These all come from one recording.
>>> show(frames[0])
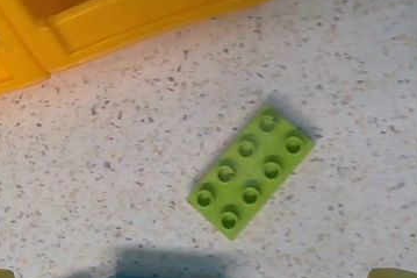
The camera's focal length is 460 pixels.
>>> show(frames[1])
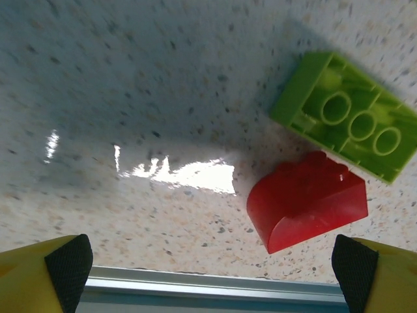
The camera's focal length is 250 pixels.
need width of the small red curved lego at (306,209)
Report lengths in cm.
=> approximately 3.6 centimetres
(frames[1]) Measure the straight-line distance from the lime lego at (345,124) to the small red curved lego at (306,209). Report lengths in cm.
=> approximately 3.9 centimetres
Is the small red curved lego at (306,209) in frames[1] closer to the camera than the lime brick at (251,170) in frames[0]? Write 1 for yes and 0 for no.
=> 1
